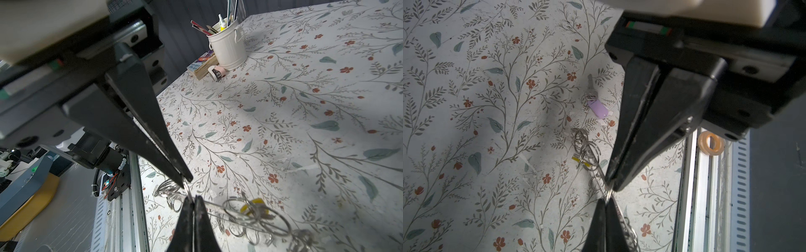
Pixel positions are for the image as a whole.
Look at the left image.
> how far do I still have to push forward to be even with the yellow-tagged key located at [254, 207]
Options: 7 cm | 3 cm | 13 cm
7 cm
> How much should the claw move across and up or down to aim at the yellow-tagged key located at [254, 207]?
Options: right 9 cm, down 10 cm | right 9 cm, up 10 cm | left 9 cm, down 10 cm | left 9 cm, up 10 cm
right 9 cm, down 10 cm
